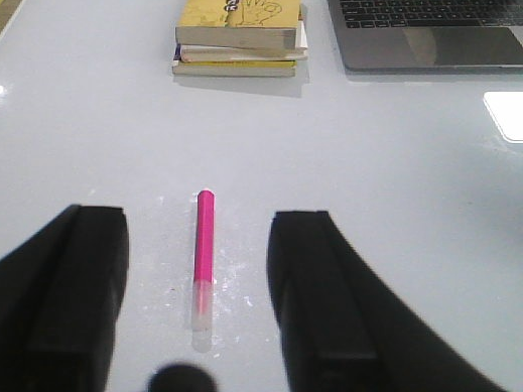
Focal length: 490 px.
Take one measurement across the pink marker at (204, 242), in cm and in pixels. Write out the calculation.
Physical span ~ 12.4 cm
Endpoints: (201, 330), (207, 191)
Span in the image = sqrt((207 - 201)**2 + (330 - 191)**2) = 139 px
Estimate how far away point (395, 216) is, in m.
0.454
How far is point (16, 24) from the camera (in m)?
0.733
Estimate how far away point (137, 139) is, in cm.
54.4
